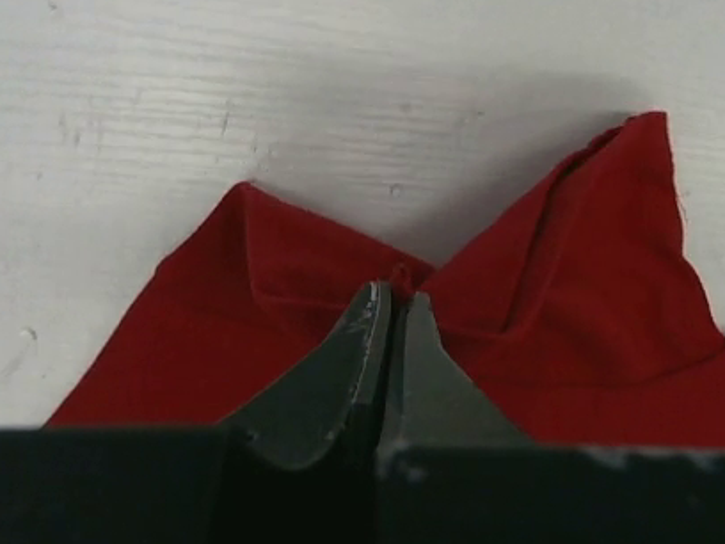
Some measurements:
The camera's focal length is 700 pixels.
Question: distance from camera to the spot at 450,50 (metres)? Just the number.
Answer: 0.240

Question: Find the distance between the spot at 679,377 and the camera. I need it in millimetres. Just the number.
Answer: 265

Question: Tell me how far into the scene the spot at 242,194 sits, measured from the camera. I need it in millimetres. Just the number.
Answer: 238

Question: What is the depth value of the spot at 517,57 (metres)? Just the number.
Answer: 0.243

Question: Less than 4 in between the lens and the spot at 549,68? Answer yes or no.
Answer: No.

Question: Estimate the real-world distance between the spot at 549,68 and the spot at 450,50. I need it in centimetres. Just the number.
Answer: 3.7

